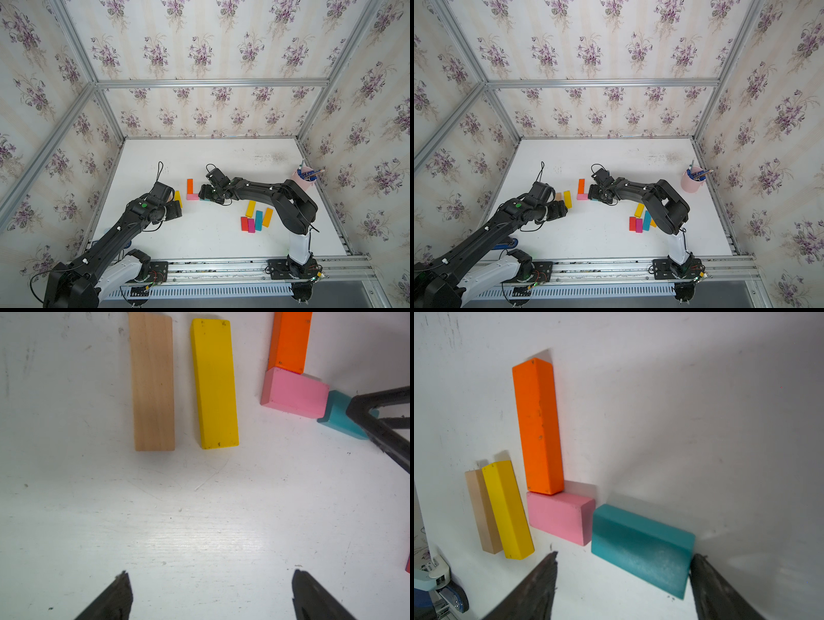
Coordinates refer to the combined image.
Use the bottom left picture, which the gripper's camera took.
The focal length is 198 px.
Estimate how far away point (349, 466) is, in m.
0.211
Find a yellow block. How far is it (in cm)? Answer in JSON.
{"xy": [213, 383], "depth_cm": 15.3}
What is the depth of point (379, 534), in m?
0.239
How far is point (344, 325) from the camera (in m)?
0.190
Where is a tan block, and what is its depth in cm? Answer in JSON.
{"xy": [153, 380], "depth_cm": 14.3}
